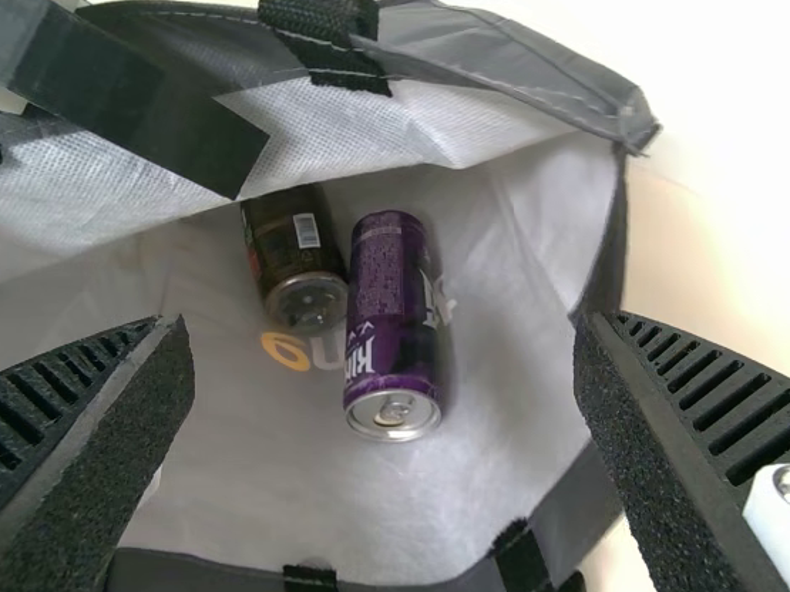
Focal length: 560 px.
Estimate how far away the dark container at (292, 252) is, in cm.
38.4
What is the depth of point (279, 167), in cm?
18.0
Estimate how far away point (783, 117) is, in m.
0.334
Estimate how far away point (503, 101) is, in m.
0.182
